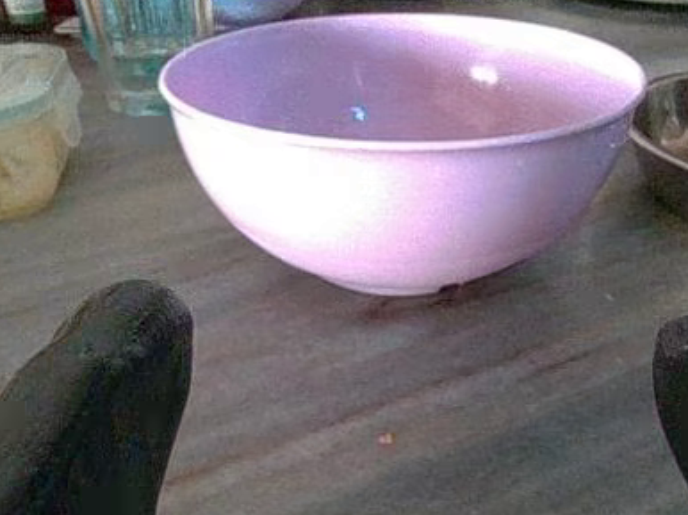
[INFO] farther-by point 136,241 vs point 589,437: 9 cm
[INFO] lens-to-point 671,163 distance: 24 cm
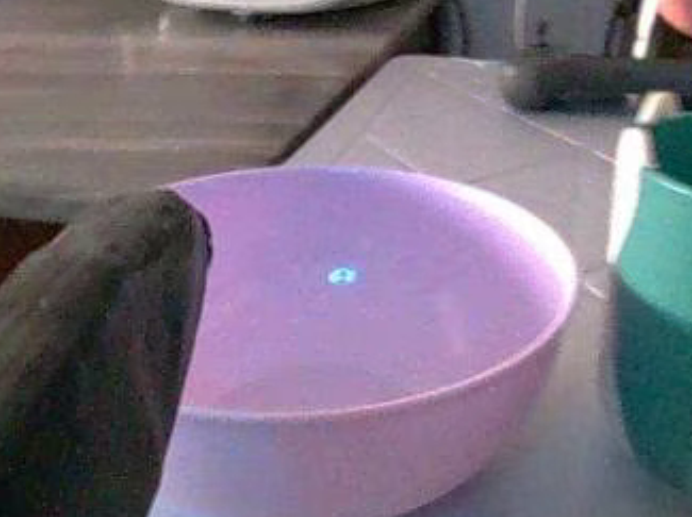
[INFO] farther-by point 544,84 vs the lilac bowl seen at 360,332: 25 cm
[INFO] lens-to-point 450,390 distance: 18 cm
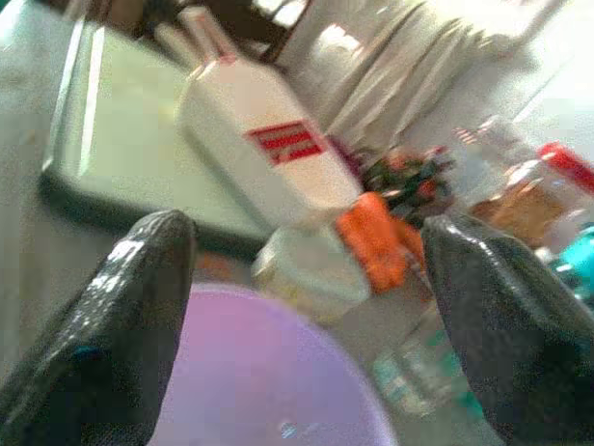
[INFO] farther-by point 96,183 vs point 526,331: 20 cm
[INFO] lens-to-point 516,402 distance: 7 cm
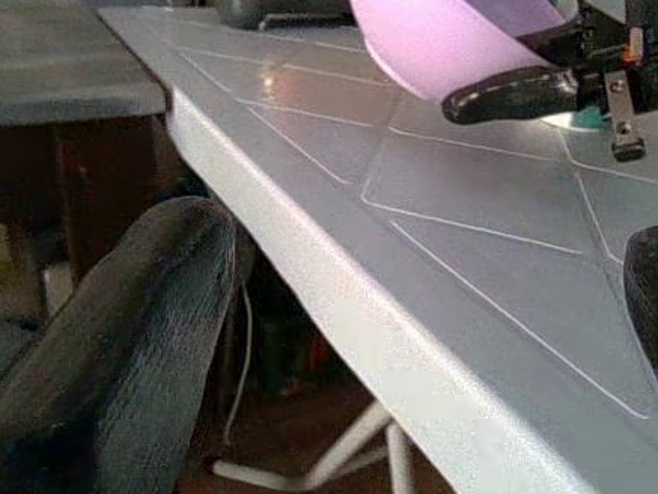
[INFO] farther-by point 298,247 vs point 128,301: 21 cm
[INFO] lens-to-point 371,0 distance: 29 cm
